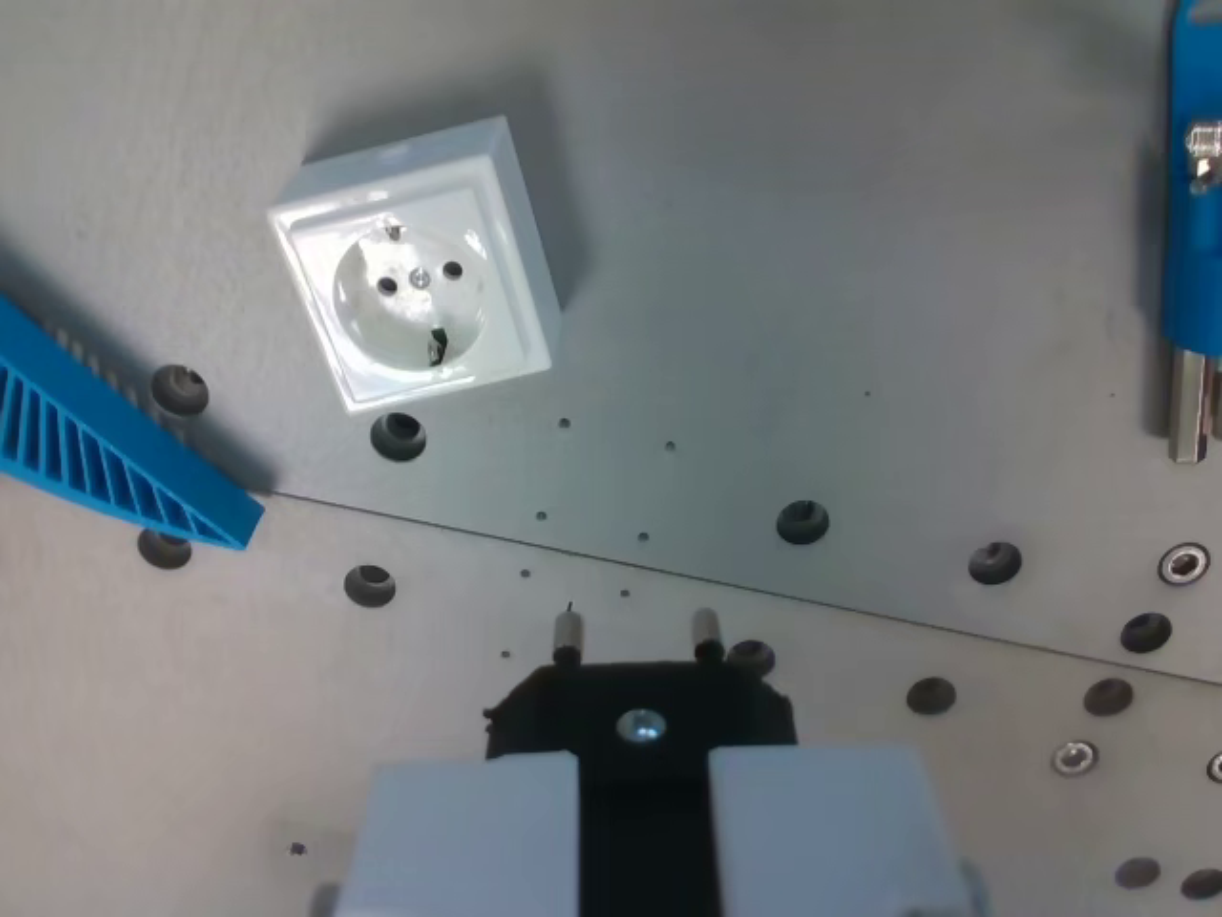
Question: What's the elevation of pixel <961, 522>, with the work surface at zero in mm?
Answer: Its height is 0 mm.

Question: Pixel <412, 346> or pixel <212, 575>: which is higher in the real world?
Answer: Pixel <412, 346> is higher.

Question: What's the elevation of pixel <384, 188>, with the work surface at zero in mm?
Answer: Its height is 47 mm.

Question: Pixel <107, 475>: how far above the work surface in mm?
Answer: It's 30 mm up.

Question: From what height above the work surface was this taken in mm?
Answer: It's 342 mm up.

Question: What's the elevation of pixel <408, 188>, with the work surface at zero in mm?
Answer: It's 48 mm up.

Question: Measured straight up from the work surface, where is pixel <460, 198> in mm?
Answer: Its height is 48 mm.

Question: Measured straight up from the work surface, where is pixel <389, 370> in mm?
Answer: It's 49 mm up.

